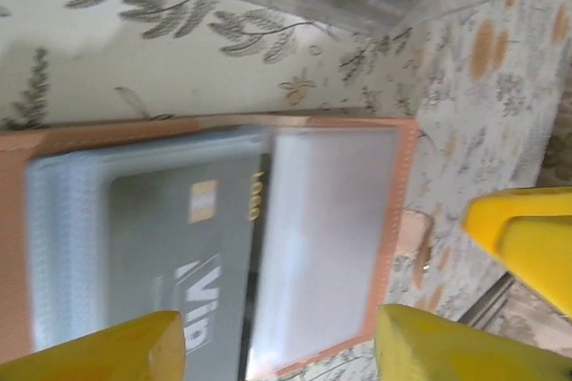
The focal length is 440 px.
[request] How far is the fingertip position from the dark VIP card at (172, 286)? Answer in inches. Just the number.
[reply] 1.4
